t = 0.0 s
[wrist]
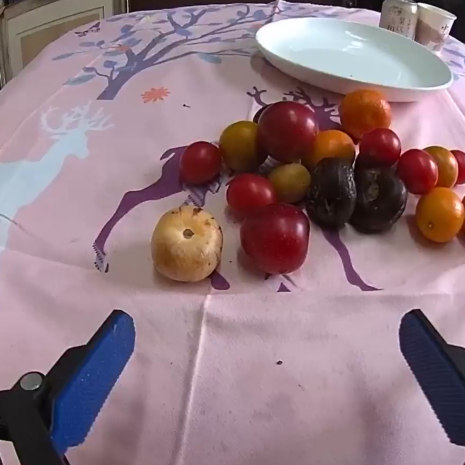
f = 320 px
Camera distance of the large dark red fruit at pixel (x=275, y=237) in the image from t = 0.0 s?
16.6 cm.
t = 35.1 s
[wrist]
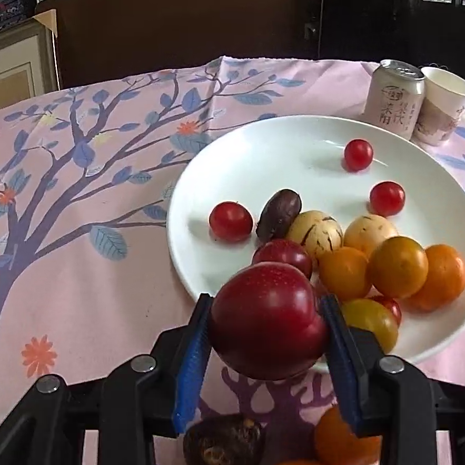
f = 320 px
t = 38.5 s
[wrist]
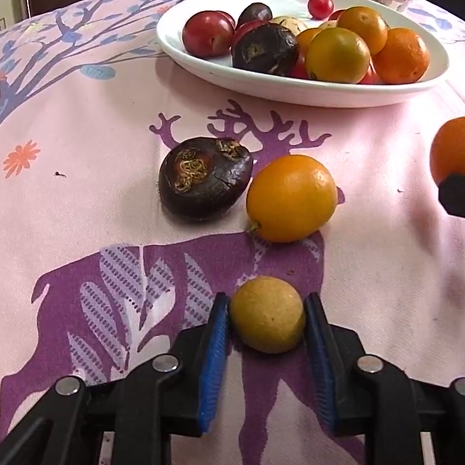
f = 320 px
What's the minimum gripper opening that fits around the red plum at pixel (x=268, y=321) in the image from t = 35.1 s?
About 3.7 cm.
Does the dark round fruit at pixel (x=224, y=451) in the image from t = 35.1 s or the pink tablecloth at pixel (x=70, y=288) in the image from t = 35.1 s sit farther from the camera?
That's the pink tablecloth.
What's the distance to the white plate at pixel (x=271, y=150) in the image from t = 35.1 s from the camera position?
About 30.9 cm.
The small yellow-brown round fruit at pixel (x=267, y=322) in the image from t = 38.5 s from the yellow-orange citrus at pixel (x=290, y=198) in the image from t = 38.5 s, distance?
approx 4.8 cm
